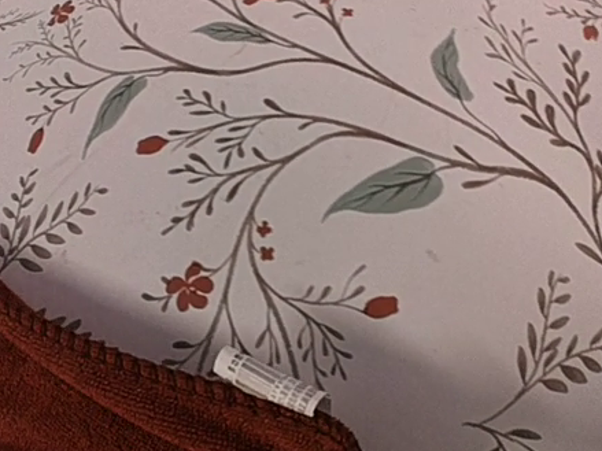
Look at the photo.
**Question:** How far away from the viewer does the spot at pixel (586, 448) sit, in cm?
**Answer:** About 9.3 cm.

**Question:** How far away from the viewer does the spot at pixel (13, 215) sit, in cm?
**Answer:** About 14.1 cm.

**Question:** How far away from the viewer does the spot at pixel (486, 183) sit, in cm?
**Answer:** About 11.9 cm.

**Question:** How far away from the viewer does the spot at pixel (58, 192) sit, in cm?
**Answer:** About 14.0 cm.

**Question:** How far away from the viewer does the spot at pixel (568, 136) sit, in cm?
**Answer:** About 11.9 cm.

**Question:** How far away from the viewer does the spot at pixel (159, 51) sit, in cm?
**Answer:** About 15.1 cm.

